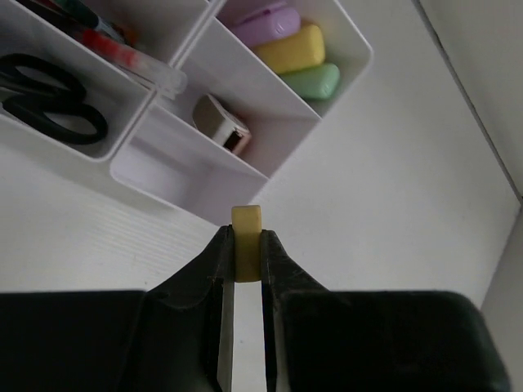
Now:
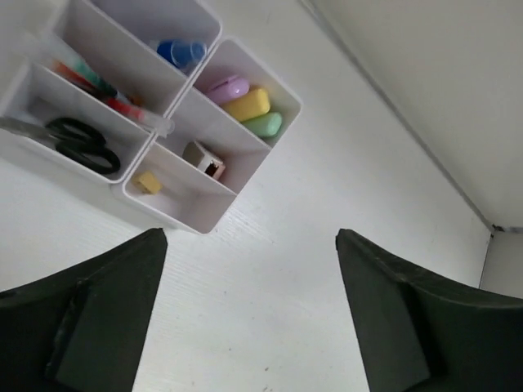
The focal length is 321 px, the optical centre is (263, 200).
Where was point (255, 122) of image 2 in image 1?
[301, 76]
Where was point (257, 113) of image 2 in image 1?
[306, 64]
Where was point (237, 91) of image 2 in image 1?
[281, 27]
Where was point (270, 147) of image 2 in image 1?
[320, 115]
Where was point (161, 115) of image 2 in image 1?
[166, 63]
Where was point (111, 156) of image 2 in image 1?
[95, 116]
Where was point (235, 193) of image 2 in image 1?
[265, 177]
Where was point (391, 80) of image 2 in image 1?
[453, 20]
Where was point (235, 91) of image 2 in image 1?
[278, 29]
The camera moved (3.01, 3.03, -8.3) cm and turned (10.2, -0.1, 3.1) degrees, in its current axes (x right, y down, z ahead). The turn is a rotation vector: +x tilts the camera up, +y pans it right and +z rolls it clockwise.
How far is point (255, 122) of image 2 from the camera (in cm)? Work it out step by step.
Match in image 1: (301, 76)
Lens distortion: small
With the camera's turn undone = (301, 76) rotated by (-10.2, 0.1, -3.1) degrees = (295, 136)
Parallax in x = 295 - 255 = 40 px
Pixels from centre = 295 - 263 = 32 px
Depth = (focal length · move right - pixels from centre · move ahead) / parallax = (321 · 3.01 - 32 · (-8.3)) / 40 = (966.21 - (-265.6)) / 40 = 1231.81 / 40 = 30.8 cm
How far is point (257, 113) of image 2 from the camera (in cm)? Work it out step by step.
Match in image 1: (306, 64)
Lens distortion: small
With the camera's turn undone = (306, 64) rotated by (-10.2, 0.1, -3.1) degrees = (299, 125)
Parallax in x = 299 - 257 = 42 px
Pixels from centre = 299 - 263 = 36 px
Depth = (focal length · move right - pixels from centre · move ahead) / parallax = (321 · 3.01 - 36 · (-8.3)) / 42 = (966.21 - (-298.8)) / 42 = 1265.01 / 42 = 30.1 cm
